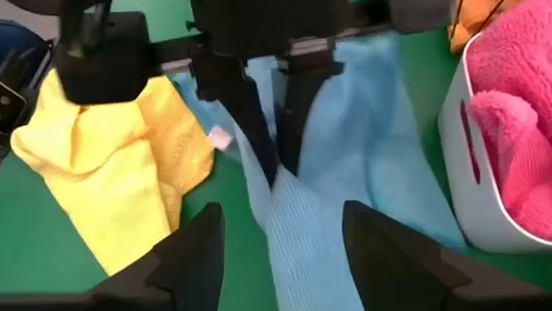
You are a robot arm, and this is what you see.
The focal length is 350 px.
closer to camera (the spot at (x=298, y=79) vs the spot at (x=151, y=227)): The spot at (x=298, y=79).
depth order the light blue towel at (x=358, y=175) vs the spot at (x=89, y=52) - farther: The light blue towel at (x=358, y=175).
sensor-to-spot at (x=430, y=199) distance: 28 centimetres.
